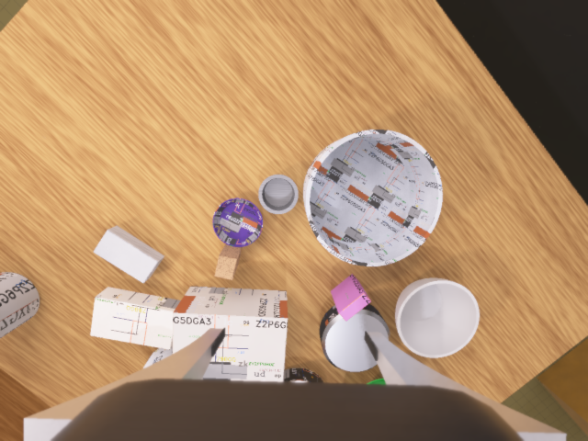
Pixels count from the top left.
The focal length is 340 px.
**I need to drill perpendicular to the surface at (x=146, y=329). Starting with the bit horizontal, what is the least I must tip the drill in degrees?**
approximately 90°

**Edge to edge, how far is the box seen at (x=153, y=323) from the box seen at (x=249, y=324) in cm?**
approximately 0.8 cm

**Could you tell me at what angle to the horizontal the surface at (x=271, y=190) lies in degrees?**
approximately 1°

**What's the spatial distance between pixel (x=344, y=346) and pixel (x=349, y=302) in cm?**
approximately 7.2 cm

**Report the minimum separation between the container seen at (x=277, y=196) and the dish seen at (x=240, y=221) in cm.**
approximately 0.8 cm

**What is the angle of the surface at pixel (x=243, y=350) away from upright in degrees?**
approximately 90°

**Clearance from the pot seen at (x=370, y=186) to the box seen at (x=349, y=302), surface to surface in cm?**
approximately 3.4 cm

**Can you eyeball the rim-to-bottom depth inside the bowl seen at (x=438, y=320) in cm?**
approximately 4.8 cm

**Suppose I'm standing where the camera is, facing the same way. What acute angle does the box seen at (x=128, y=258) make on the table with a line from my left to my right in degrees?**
approximately 36°

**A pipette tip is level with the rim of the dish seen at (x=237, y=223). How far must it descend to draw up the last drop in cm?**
approximately 1.0 cm

